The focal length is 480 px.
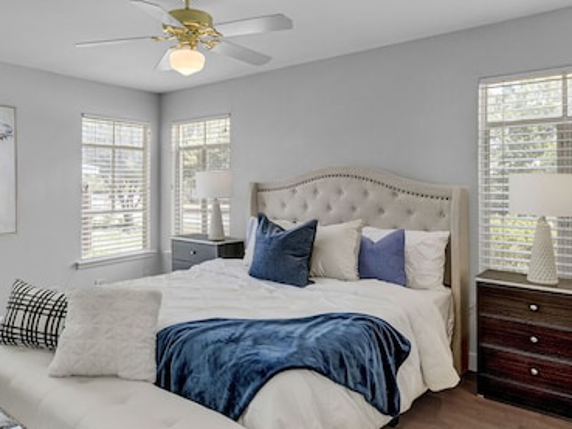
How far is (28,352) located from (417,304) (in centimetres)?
233

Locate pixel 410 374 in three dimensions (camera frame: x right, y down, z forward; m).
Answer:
(0.68, 0.90, 2.88)

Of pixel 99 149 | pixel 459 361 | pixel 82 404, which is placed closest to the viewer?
pixel 82 404

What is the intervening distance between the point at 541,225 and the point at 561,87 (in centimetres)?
101

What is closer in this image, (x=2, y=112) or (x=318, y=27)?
(x=318, y=27)

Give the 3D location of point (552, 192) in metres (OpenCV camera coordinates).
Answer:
(1.56, -0.14, 3.09)

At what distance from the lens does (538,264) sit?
10.8 ft

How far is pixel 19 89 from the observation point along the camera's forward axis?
4365 millimetres

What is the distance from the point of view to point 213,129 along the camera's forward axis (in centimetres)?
546

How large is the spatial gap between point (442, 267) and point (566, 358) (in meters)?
0.89

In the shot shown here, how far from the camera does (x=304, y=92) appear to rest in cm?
467

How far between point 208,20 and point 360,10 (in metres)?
1.23

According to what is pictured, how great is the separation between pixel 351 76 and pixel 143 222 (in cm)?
307

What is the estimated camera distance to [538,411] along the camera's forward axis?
10.6 ft

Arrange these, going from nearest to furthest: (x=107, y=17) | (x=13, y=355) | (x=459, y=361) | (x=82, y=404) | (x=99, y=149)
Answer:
(x=82, y=404), (x=13, y=355), (x=107, y=17), (x=459, y=361), (x=99, y=149)

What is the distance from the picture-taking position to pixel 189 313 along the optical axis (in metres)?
2.69

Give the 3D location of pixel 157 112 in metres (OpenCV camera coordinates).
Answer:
(-1.64, -1.30, 5.86)

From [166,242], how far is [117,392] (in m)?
3.94

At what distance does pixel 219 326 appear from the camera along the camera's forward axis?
246 cm

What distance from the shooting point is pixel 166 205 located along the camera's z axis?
590 cm

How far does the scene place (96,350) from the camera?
7.24 ft

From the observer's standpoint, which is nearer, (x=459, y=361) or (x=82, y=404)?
(x=82, y=404)

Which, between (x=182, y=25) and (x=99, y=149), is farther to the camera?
(x=99, y=149)
